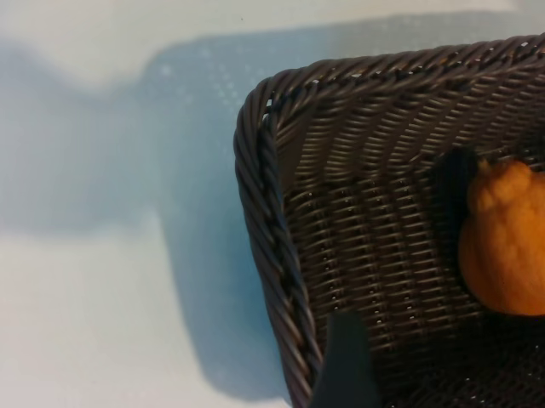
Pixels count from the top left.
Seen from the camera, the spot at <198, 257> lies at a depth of 0.30 metres.
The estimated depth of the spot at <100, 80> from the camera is 0.30 metres.
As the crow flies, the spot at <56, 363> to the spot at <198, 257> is 0.11 metres.
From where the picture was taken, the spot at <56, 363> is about 0.27 metres away.
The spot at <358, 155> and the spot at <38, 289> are 0.22 metres apart.
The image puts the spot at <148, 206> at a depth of 0.30 metres.
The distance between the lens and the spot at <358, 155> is 0.30 metres.
